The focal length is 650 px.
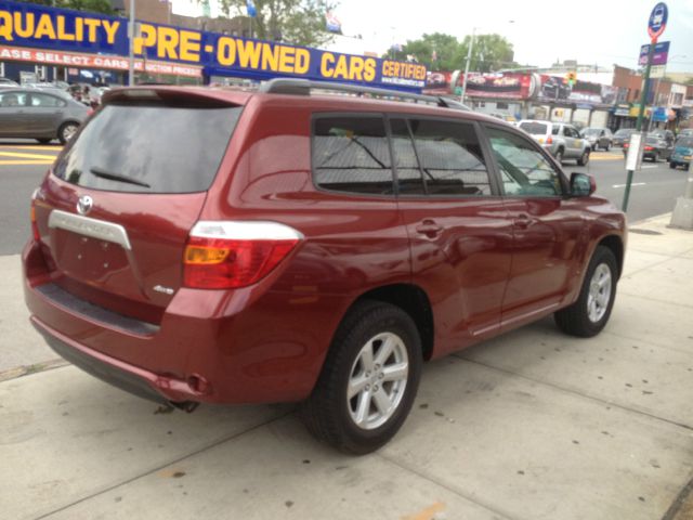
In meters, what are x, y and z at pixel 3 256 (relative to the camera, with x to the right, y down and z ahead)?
(-3.44, -0.04, 6.50)

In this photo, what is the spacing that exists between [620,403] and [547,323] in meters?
1.64

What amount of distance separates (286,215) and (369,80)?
34.4 meters

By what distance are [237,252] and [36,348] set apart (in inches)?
97.6

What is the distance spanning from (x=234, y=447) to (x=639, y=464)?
2.07 metres

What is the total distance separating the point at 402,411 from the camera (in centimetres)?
337

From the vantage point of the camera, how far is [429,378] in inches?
167

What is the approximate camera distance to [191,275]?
8.35 ft

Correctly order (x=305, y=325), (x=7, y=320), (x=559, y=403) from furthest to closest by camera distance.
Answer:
(x=7, y=320) > (x=559, y=403) > (x=305, y=325)

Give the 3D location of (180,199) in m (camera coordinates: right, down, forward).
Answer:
(-0.67, -0.24, 2.62)

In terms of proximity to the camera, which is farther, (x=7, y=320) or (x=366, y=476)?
(x=7, y=320)

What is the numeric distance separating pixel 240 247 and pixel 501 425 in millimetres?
1959

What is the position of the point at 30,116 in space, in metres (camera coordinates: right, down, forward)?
(-8.10, -3.68, 16.62)

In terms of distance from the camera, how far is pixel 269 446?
10.7 feet

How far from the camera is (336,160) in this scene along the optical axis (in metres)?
2.98

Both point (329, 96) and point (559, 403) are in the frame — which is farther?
point (559, 403)

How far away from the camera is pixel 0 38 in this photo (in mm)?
25422

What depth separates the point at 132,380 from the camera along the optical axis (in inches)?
106

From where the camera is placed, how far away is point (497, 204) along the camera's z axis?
388 centimetres

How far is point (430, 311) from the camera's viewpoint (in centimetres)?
339

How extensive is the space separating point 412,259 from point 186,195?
3.68ft

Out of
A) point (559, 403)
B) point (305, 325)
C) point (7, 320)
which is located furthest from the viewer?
point (7, 320)
